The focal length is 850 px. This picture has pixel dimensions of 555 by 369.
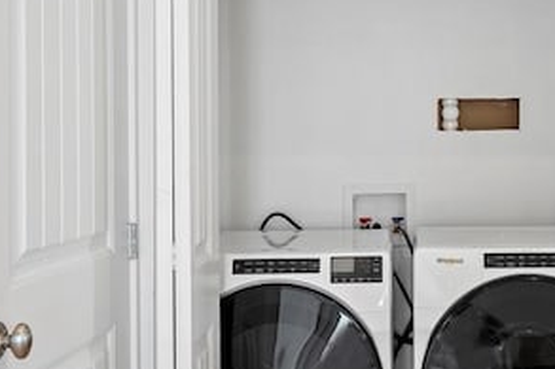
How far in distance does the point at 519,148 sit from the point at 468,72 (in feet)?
1.12

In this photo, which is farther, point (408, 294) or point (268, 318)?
point (408, 294)

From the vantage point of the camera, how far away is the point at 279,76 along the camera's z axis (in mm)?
3182

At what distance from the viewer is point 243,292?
234 cm

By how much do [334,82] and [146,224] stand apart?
129 cm

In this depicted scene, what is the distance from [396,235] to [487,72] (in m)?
0.70

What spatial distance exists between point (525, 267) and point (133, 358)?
1.07m

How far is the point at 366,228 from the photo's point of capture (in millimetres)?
3143

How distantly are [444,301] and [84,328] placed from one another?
101 cm

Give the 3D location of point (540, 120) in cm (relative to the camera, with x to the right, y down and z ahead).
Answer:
(99, -24, 314)

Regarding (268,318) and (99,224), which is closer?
(99,224)

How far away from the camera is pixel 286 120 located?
318cm

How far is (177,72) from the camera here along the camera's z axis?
1.84 meters

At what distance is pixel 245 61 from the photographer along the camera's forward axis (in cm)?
319

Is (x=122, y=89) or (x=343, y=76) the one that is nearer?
(x=122, y=89)

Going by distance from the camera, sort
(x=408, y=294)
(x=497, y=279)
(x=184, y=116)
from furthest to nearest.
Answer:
(x=408, y=294) > (x=497, y=279) > (x=184, y=116)

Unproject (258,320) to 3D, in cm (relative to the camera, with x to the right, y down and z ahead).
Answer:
(-5, 37, 233)

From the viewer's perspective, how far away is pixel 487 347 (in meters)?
2.29

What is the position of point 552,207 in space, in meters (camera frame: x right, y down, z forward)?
(1.03, 0.08, 3.13)

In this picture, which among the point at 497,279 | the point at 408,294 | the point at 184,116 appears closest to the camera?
the point at 184,116

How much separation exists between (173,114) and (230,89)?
4.37 feet

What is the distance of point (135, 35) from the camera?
209 centimetres

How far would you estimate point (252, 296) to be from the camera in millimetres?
2334
